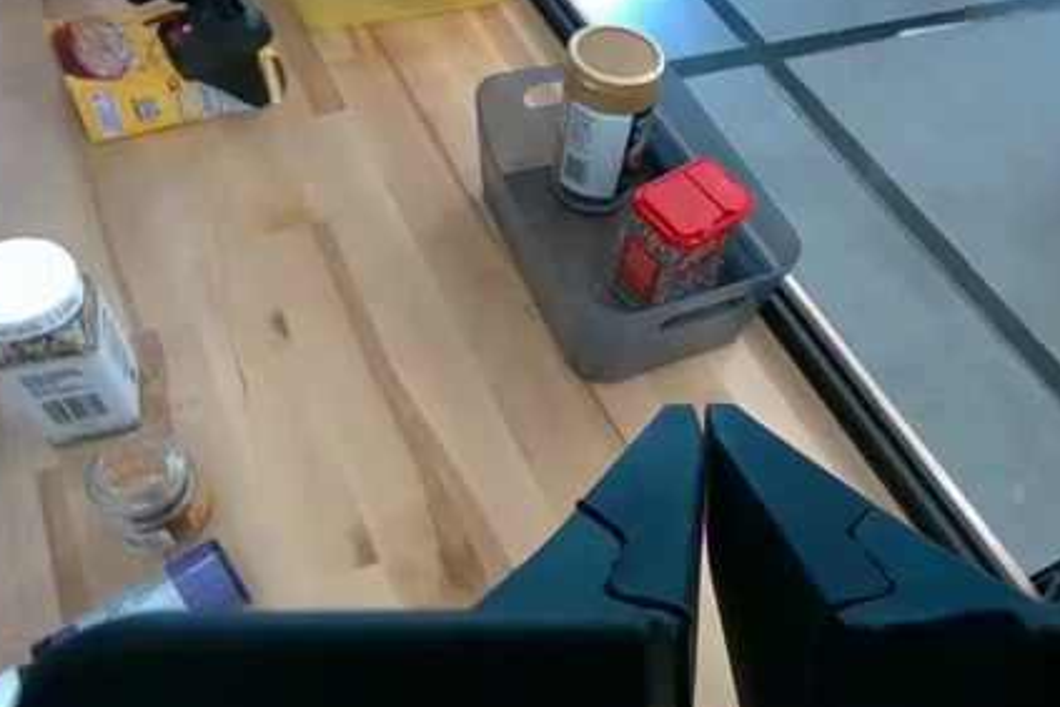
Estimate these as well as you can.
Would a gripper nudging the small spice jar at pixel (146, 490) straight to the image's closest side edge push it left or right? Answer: left
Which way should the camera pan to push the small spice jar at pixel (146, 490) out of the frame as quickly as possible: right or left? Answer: right
